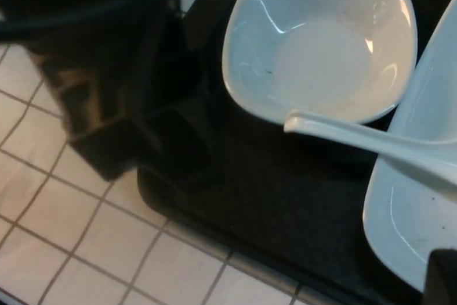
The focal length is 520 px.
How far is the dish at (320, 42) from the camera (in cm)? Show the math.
Actual span ≈ 12.8 cm
Edges: (224, 45), (416, 45)
Span in pixels = 416 - 224 = 192 px
Depth = focal length * actual span / span in pixels = 520 * 12.8 / 192 = 34.7 cm
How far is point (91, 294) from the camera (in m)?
0.336
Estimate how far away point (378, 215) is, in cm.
32.2
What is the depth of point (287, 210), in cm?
34.2
